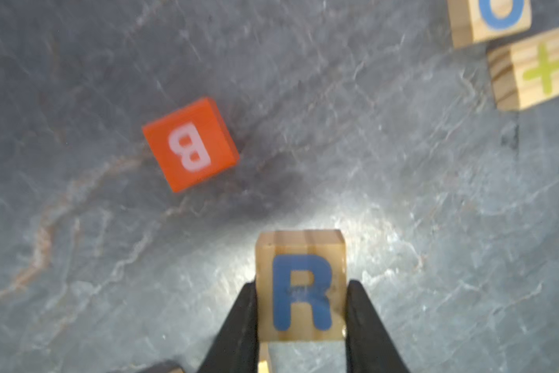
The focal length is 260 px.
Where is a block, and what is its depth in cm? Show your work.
Location: (300, 258)
Edges: (256, 287), (346, 284)
Apparent size = √((346 - 256)² + (287 - 284)²) = 90 px
True size ≈ 2.8 cm
Depth = focal length × true size / apparent size = 260 × 2.8 / 90 = 8.1 cm
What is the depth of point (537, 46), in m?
0.12
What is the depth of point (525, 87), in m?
0.13
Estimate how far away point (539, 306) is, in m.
0.16
